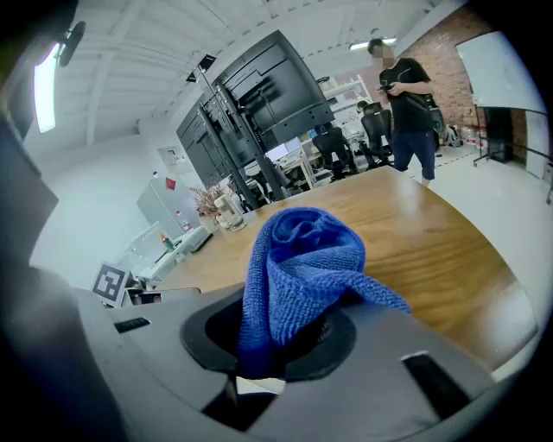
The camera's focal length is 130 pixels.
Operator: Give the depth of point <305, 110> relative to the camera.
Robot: 55.9 cm.
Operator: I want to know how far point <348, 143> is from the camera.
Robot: 186.9 cm.
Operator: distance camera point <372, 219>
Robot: 23.1 cm.
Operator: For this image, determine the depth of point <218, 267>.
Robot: 37.2 cm.
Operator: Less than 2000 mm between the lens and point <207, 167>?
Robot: Yes.
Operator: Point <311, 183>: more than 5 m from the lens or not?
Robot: No.
